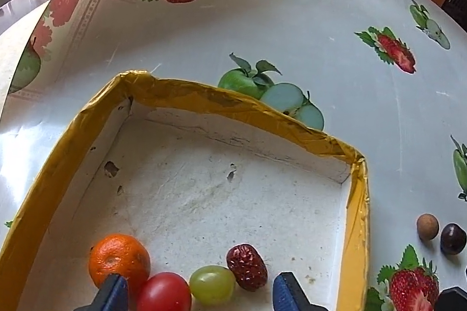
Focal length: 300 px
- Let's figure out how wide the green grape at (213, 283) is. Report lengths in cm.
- 2.6 centimeters
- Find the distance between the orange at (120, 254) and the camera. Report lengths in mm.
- 157 millimeters
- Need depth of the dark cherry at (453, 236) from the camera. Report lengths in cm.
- 19.4 centimeters
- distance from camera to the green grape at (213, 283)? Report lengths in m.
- 0.166 meters
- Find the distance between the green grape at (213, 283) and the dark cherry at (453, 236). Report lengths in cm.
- 21.7 centimeters
